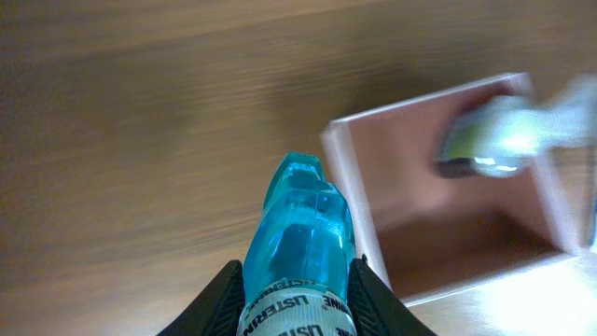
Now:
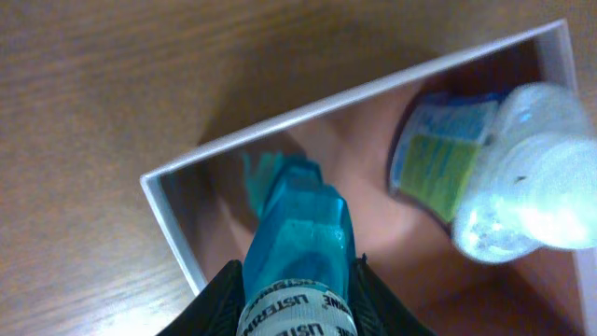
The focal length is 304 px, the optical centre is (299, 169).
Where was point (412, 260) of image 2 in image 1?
[454, 218]
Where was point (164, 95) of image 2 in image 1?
[317, 103]
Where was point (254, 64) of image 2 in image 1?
[366, 92]
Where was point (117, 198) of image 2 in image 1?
[280, 158]
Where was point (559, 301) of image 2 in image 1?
[546, 224]
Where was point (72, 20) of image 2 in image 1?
[277, 62]
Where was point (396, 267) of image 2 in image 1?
[444, 222]
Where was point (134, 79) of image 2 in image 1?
[302, 94]
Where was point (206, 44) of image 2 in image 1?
[343, 79]
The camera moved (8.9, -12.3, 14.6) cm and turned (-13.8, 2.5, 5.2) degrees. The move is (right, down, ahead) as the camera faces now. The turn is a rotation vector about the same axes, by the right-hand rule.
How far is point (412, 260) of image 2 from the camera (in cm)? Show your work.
Same point in image 1: (454, 218)
Lens distortion: small
Without the rotation = (454, 218) rotated by (13.8, -2.5, -5.2) degrees = (437, 131)
Disparity in y = 131 - 260 = -129 px
Pixels from centre = 131 - 169 = -38 px
Depth = (focal length × move down - pixels from centre × move ahead) / disparity = (304 × (-12.3) - (-38) × 14.6) / (-129) = (-3739.2 - (-554.8)) / (-129) = -3184.4 / (-129) = 24.7 cm
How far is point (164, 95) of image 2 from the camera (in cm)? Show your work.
Same point in image 1: (317, 103)
Lens distortion: small
Without the rotation = (317, 103) rotated by (13.8, -2.5, -5.2) degrees = (295, 20)
Disparity in x = 295 - 164 = 131 px
Pixels from centre = 295 - 299 = -4 px
Depth = (focal length × move right - pixels from centre × move ahead) / disparity = (304 × 8.9 - (-4) × 14.6) / 131 = (2705.6 - (-58.4)) / 131 = 2764 / 131 = 21.1 cm
